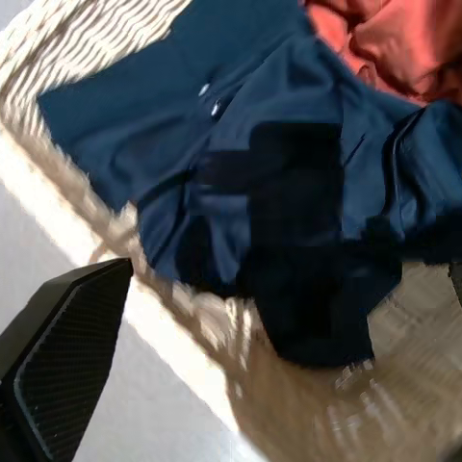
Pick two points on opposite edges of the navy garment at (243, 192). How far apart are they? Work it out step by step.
Real size: about 17.6 cm
Edge pixels: (183, 282), (336, 56)
Size in pixels = sqrt((336 - 183)^2 + (282 - 56)^2) = 273 px
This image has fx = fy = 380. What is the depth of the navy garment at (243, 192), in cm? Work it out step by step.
Depth = focal length * real size / size in pixels = 380 * 17.6 / 273 = 24.5 cm
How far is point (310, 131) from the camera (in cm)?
24.0
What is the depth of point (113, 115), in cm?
24.9
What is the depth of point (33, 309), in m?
0.08
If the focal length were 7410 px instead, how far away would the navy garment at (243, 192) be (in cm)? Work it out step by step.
Depth = focal length * real size / size in pixels = 7410 * 17.6 / 273 = 477.7 cm
